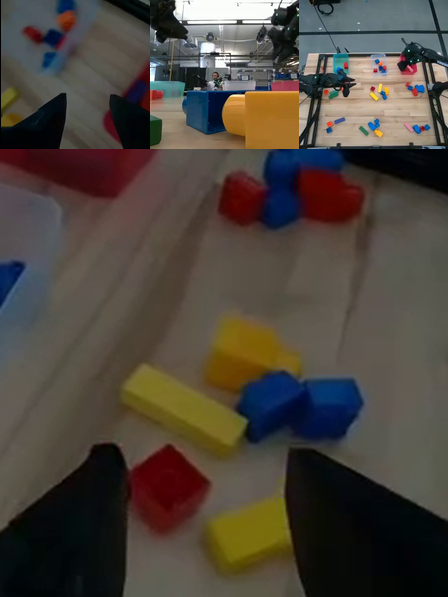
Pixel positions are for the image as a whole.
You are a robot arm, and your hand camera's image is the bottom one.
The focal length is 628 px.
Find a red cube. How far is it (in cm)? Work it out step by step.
Pixel: (168, 485)
Edges: (137, 512), (194, 465)
Size in the image = √((194 − 137)² + (512 − 465)²) = 74 px
Actual size ≈ 3.7 cm
Depth = focal length × actual size / size in the image = 628 × 3.7 / 74 = 31.4 cm
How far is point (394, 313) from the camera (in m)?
0.469
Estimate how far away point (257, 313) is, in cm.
44.5
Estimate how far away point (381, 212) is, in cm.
56.1
